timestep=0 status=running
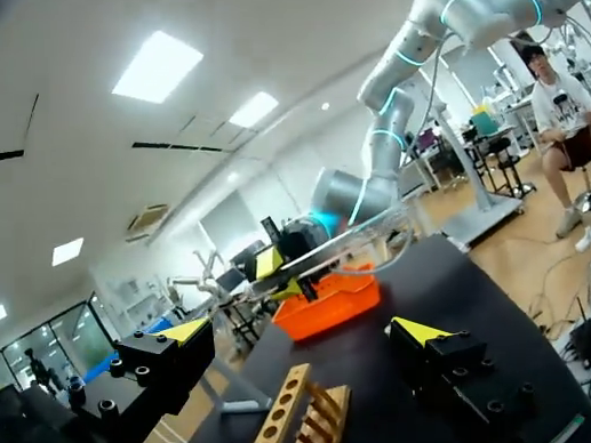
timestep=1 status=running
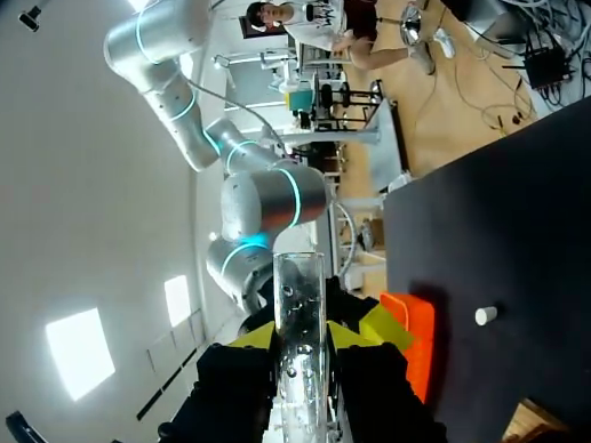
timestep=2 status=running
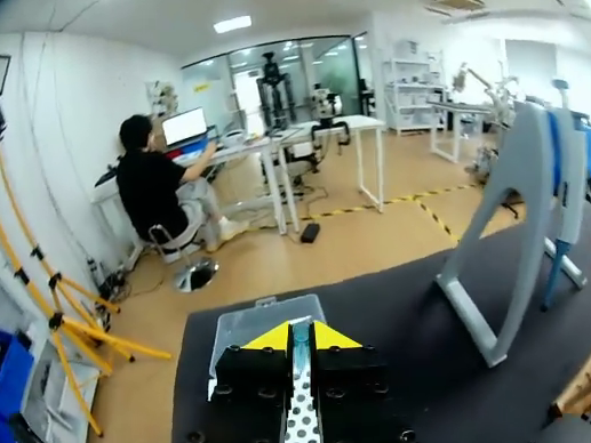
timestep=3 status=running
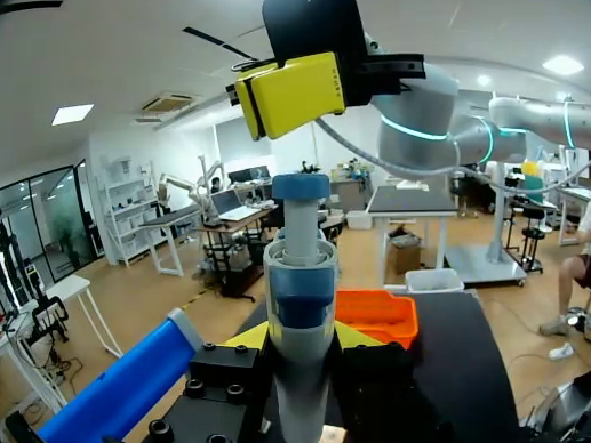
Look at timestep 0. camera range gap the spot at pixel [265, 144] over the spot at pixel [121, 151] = 8.1 feet
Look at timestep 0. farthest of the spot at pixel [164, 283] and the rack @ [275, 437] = the spot at pixel [164, 283]
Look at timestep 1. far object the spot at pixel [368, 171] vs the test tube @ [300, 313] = the spot at pixel [368, 171]
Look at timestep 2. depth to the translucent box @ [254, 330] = 1.0 feet
